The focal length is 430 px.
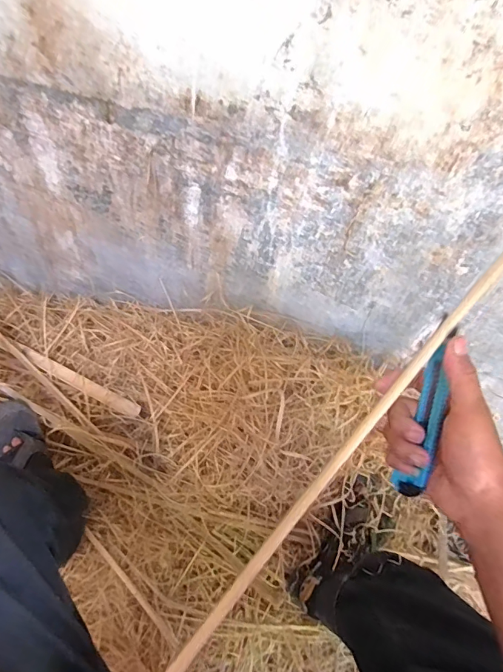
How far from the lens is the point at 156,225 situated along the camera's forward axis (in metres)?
0.715

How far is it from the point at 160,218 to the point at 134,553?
0.568m

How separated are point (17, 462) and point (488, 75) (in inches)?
32.05

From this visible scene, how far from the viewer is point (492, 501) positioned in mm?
311

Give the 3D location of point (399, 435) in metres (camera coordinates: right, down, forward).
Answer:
(0.120, 0.084, 0.363)

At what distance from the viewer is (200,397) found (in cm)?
80.5

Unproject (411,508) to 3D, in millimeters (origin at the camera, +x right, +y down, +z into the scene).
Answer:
(294, 326, 811)

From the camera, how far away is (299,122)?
52.6cm

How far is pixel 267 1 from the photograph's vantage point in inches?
17.40

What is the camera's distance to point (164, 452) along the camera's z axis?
2.565 ft

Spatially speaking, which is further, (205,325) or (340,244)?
(205,325)

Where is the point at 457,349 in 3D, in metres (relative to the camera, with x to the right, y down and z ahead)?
(0.145, 0.012, 0.324)

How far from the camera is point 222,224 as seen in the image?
0.678 meters

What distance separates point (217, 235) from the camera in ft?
2.290

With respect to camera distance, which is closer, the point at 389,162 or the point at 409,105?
the point at 409,105

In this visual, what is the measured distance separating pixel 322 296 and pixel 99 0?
485 mm

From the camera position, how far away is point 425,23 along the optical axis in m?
0.427

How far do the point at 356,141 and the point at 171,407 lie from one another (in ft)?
1.737

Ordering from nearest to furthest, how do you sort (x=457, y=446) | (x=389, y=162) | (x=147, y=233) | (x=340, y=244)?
(x=457, y=446), (x=389, y=162), (x=340, y=244), (x=147, y=233)

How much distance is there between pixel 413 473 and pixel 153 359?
23.34 inches

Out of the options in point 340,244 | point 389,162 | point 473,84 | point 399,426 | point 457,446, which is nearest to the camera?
point 457,446

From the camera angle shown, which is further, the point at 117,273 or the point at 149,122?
the point at 117,273

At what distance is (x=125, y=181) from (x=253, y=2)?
30.3 centimetres
